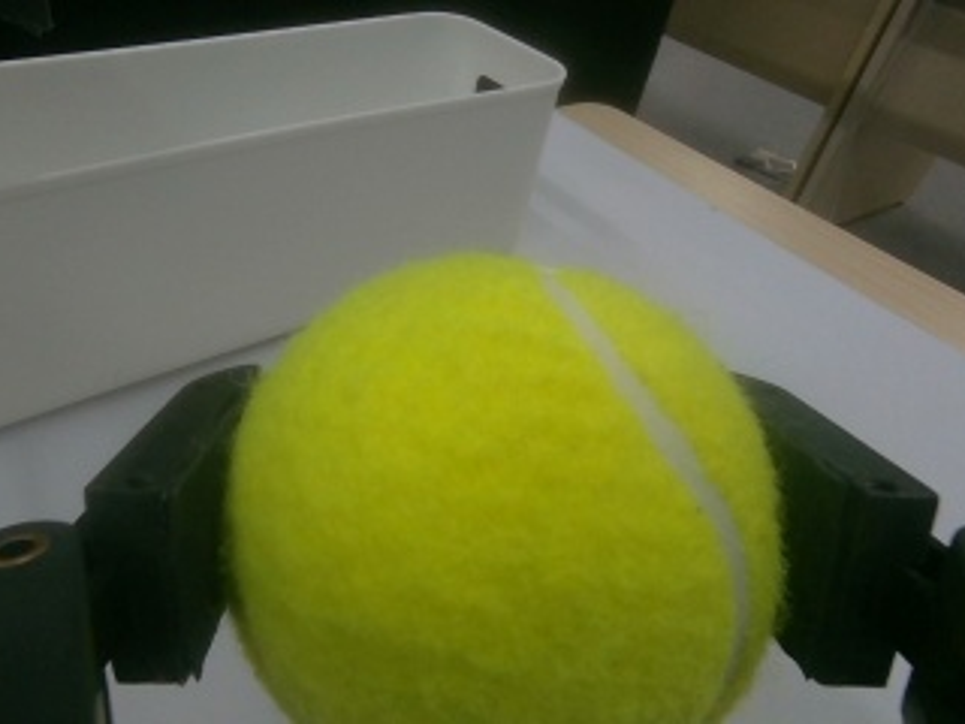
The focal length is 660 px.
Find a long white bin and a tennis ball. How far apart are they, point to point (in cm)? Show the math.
Long white bin: at (73, 218), depth ≈ 19.7 cm
Tennis ball: at (505, 562), depth ≈ 4.7 cm
Gap across the image ≈ 12.4 cm
Depth gap = 19.7 − 4.7 = 15.0 cm
Total distance = √(gap across the image² + depth gap²) = √(12.4² + 15.0²) = 19.5 cm
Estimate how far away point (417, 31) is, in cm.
32.1
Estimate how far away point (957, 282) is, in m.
1.63
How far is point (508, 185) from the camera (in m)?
0.29
